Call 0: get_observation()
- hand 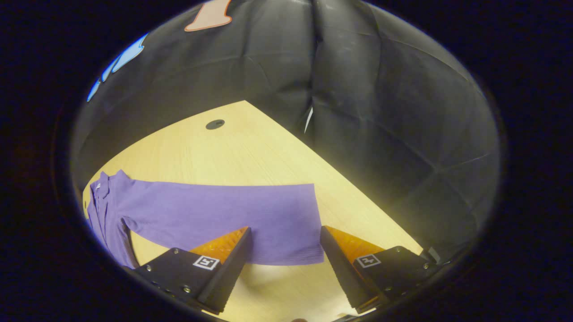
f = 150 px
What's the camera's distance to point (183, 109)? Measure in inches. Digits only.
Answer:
14.6
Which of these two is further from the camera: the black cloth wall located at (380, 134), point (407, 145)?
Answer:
black cloth wall located at (380, 134)
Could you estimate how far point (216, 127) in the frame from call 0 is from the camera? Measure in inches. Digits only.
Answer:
12.4
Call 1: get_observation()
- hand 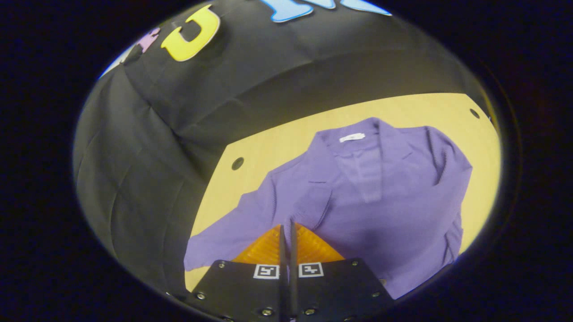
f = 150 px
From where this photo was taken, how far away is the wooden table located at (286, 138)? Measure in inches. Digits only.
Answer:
17.3
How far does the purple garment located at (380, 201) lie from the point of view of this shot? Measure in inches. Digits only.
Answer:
7.1
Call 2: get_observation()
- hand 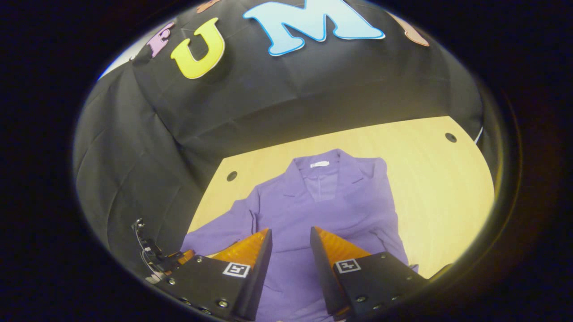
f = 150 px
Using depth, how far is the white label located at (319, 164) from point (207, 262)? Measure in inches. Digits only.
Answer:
15.6
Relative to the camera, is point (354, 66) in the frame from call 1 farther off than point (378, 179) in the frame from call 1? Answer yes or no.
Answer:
Yes.
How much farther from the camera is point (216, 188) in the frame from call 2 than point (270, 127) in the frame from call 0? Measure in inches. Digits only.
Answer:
9.4
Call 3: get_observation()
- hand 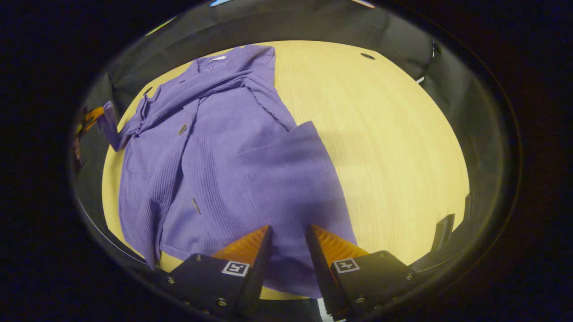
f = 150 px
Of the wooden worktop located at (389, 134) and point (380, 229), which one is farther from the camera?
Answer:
wooden worktop located at (389, 134)
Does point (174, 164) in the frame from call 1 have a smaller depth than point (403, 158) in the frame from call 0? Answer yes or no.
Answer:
No.
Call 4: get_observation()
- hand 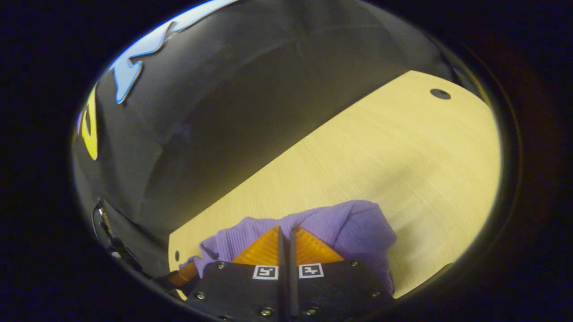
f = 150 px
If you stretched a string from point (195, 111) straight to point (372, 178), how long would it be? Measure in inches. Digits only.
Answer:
12.3
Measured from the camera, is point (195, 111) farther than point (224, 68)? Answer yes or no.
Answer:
Yes.
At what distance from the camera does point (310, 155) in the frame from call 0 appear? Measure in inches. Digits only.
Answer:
9.8
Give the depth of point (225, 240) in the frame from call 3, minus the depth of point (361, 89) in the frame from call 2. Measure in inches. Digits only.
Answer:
-9.5
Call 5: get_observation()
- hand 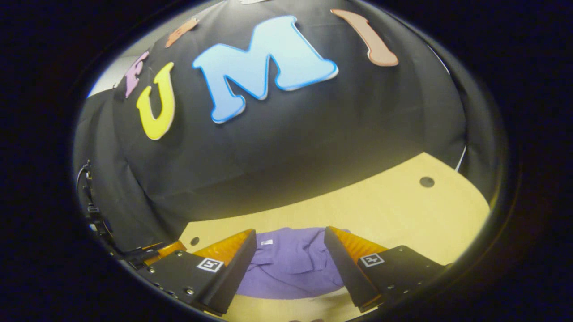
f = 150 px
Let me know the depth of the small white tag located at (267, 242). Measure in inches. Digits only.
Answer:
13.7
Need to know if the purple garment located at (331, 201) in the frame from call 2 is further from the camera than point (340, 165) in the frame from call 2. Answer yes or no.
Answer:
No.
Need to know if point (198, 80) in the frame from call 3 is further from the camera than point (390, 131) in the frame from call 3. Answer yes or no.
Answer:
Yes.
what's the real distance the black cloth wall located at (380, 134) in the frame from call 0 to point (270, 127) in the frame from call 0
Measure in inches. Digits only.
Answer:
12.9
